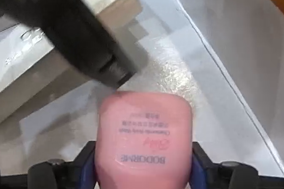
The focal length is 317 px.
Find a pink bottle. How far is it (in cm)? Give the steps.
Pixel: (143, 140)
Edges: (94, 158), (191, 160)
Apparent size = √((191 − 94)² + (160 − 158)²) = 97 px
Actual size ≈ 3.5 cm
Depth = focal length × actual size / apparent size = 317 × 3.5 / 97 = 11.4 cm
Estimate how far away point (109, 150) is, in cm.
11.0
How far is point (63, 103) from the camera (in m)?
0.237
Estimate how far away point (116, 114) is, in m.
0.116
